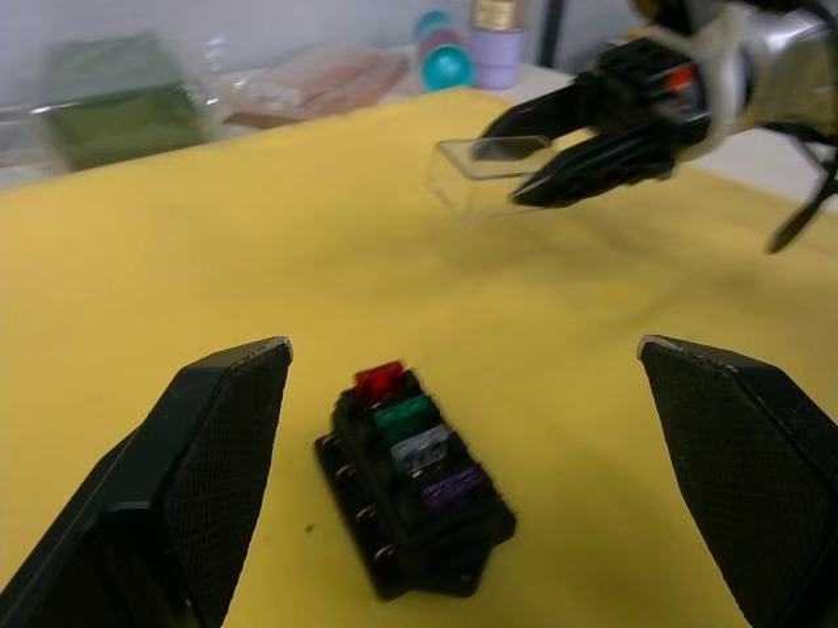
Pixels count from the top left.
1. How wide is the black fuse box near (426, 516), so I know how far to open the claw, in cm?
4.7cm.
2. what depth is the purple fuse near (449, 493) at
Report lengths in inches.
6.1in.
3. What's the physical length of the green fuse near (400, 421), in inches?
0.8in.
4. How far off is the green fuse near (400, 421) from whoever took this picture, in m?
0.172m.
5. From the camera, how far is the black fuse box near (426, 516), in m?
0.152m.
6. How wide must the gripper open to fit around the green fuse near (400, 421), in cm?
1.1cm.
